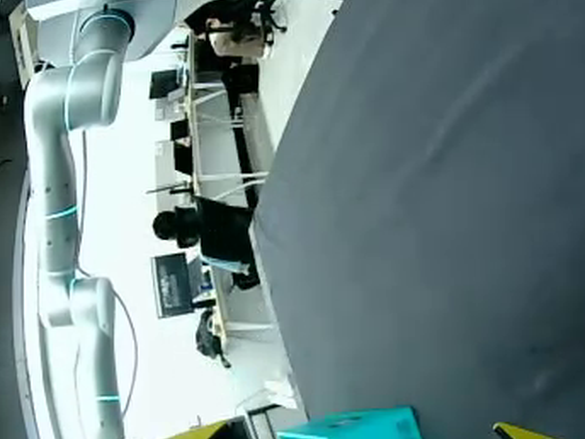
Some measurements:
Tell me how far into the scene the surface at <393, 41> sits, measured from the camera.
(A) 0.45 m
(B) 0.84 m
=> A
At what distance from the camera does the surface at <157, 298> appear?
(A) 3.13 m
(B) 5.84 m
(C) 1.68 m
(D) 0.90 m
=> A
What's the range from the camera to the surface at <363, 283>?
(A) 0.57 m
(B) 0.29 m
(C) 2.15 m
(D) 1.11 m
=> A
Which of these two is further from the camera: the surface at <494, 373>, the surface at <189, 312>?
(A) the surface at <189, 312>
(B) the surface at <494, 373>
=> A
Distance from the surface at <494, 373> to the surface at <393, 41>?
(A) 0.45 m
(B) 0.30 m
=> A
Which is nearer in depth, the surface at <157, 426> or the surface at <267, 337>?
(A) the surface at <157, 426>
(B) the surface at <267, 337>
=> A
